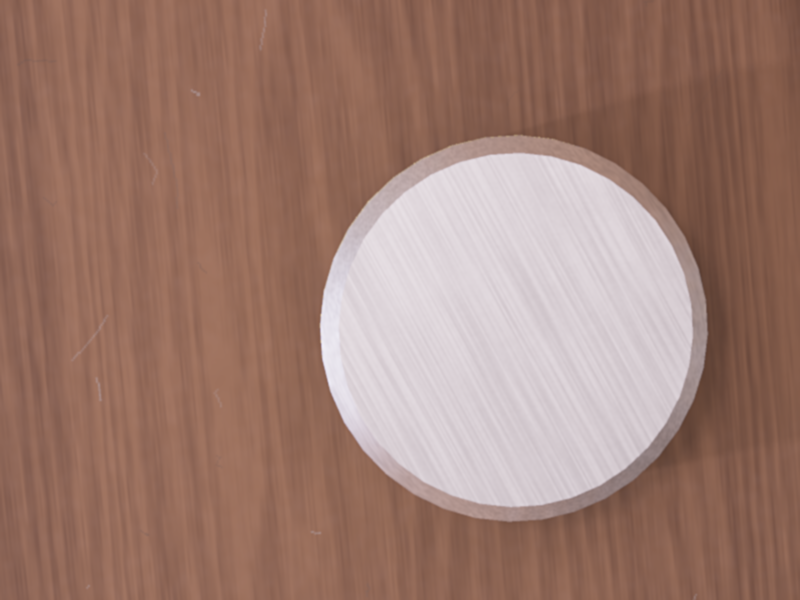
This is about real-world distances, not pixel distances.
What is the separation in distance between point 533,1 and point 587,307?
7.9 cm

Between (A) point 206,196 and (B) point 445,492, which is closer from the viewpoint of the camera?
(B) point 445,492

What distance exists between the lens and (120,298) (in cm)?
36.6

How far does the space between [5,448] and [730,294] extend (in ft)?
0.585

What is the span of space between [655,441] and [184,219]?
12.3 centimetres

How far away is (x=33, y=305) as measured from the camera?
14.39 inches

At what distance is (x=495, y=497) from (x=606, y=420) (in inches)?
1.16

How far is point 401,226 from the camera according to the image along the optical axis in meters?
0.330

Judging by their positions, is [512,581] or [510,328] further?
[512,581]

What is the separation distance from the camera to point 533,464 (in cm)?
33.3

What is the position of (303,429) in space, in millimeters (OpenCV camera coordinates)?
(-23, 31, 367)

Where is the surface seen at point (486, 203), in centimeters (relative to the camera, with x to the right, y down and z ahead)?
(1.9, -2.1, 33.0)

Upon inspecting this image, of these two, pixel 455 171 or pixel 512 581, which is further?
pixel 512 581

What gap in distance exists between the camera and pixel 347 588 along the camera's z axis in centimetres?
36.9

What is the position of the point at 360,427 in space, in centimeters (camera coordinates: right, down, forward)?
(-0.9, 2.8, 33.4)

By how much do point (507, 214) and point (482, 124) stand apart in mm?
41

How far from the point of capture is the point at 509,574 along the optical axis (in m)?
0.369

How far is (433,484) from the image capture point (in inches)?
13.10

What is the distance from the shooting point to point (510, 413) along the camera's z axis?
0.332 metres

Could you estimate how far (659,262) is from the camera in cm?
33.0

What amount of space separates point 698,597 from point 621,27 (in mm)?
138
